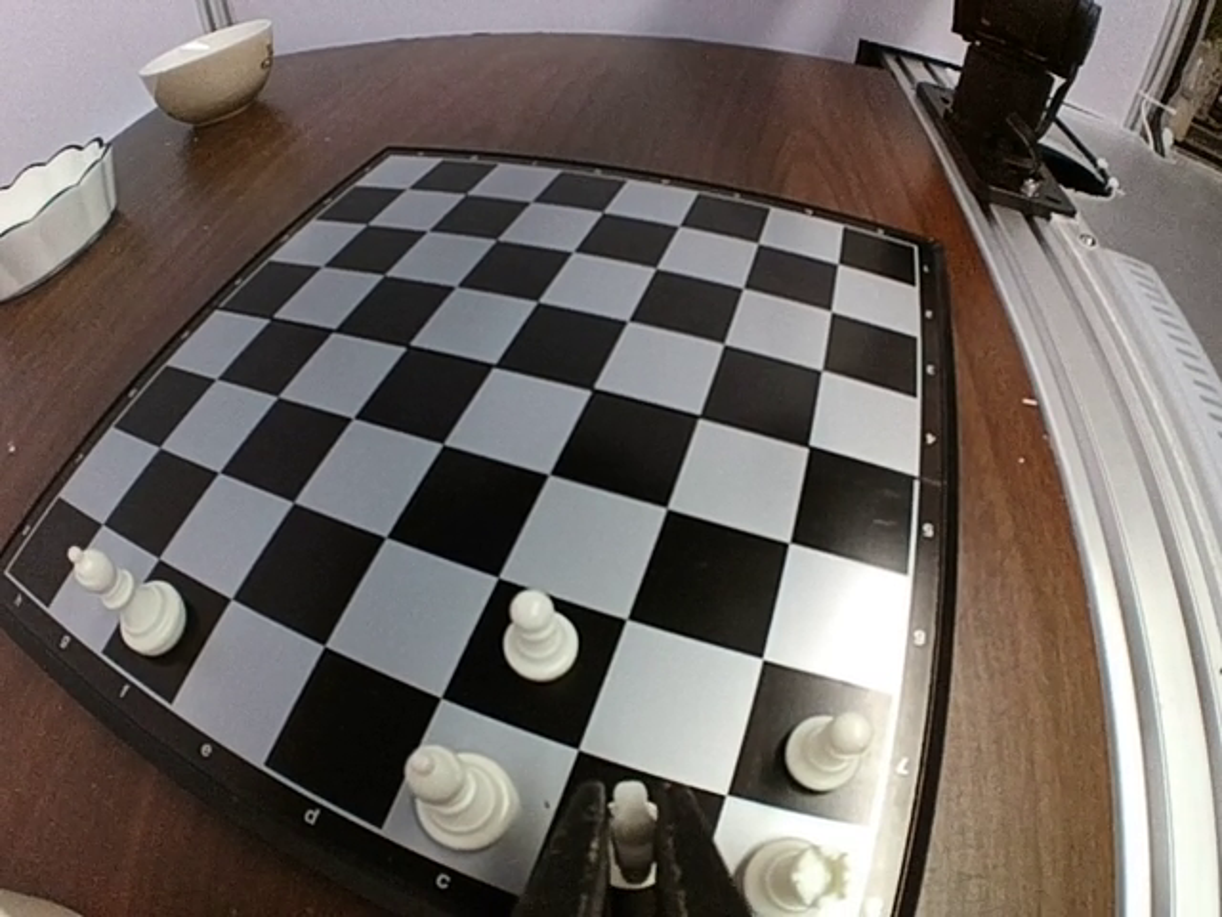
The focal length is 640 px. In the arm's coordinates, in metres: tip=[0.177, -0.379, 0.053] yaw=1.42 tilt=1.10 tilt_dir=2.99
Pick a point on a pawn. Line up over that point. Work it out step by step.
Pawn: pixel (541, 639)
Spot straight below the gripper: (635, 811)
Offset right in the image ≈ -0.018 m
Offset up in the image ≈ 0.035 m
Image right, in the arm's axes = (cos(yaw), sin(yaw)) = (cos(1.42), sin(1.42)) = (0.150, 0.989)
Image up, in the arm's axes = (-sin(yaw), cos(yaw)) = (-0.989, 0.150)
Move = offset right × image right + offset up × image up = -0.018 × (0.150, 0.989) + 0.035 × (-0.989, 0.150) = (-0.037, -0.013) m
Target = tip + move = (0.177, -0.379) + (-0.037, -0.013) = (0.140, -0.392) m
Distance to move = √((-0.037)² + (-0.013)²) = 0.039 m
Lined up before the move (within 0.02 m)? 0.039 ≥ 0.02, so no
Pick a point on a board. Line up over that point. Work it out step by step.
Board: pixel (652, 400)
Spot straight below the gripper: (635, 811)
Offset right in the image ≈ 0.004 m
Offset up in the image ≈ 0.114 m
Image right, in the arm's axes = (cos(yaw), sin(yaw)) = (cos(1.42), sin(1.42)) = (0.150, 0.989)
Image up, in the arm's axes = (-sin(yaw), cos(yaw)) = (-0.989, 0.150)
Move = offset right × image right + offset up × image up = 0.004 × (0.150, 0.989) + 0.114 × (-0.989, 0.150) = (-0.112, 0.021) m
Target = tip + move = (0.177, -0.379) + (-0.112, 0.021) = (0.065, -0.358) m
Distance to move = √((-0.112)² + 0.021²) = 0.114 m
Lined up before the move (within 0.02 m)? 0.114 ≥ 0.02, so no
